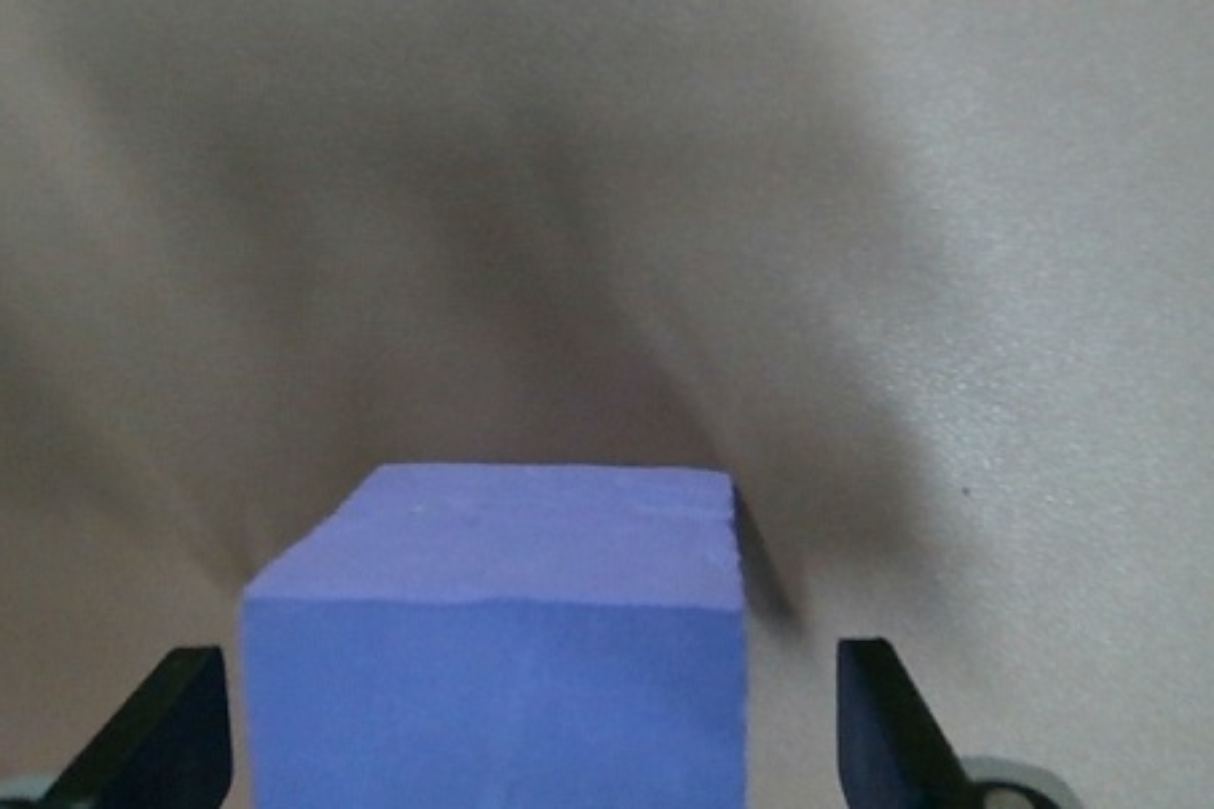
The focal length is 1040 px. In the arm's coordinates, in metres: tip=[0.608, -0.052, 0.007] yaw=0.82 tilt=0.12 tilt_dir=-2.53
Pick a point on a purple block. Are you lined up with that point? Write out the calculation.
Purple block: pixel (497, 689)
Spot straight below the gripper: (535, 655)
Offset right in the picture: about 0.003 m
Offset up in the picture: about 0.015 m (measured in the arm's xy plane; from this camera angle, the point appears below the landing spot)
Picture right, in the arm's axes = (cos(yaw), sin(yaw)) = (cos(0.82), sin(0.82)) = (0.682, 0.731)
Picture up, in the arm's axes = (-sin(yaw), cos(yaw)) = (-0.731, 0.682)
Move = offset right * picture right + offset up * picture up = 0.003 * (0.682, 0.731) + 0.015 * (-0.731, 0.682) = (-0.009, 0.012) m
Target = tip + move = (0.608, -0.052) + (-0.009, 0.012) = (0.599, -0.040) m
Distance to move = sqrt((-0.009)^2 + 0.012^2) = 0.015 m
Lined up (within 0.02 m)? 0.015 < 0.02, so yes
